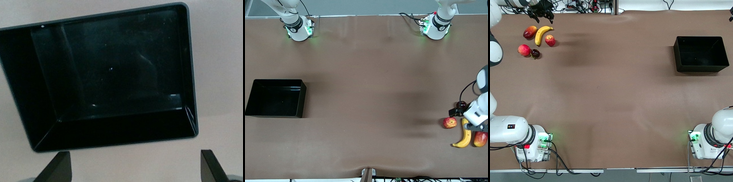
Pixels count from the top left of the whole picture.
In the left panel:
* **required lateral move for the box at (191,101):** right
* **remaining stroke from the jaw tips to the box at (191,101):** 24.9 centimetres
